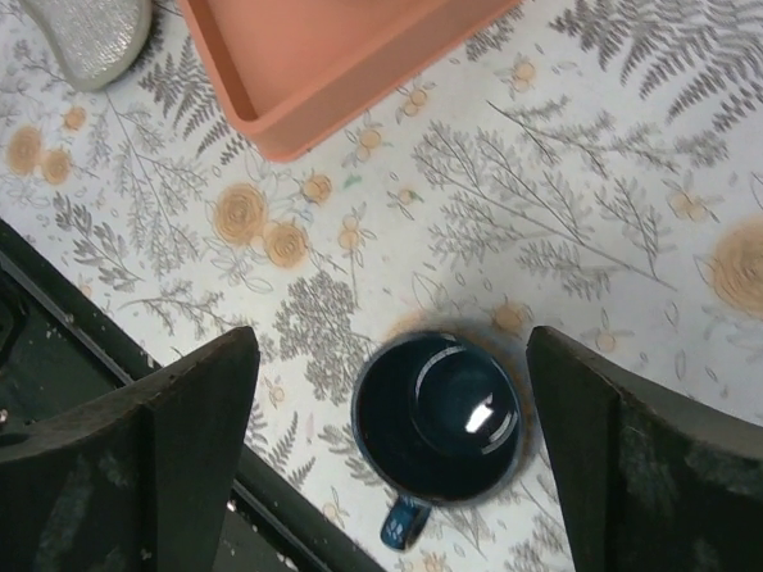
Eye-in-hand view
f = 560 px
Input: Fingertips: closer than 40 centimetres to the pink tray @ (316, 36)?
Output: Yep
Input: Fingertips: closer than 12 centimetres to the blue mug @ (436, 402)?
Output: Nope
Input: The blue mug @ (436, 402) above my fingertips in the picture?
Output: Nope
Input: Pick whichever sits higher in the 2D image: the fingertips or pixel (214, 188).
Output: Pixel (214, 188)
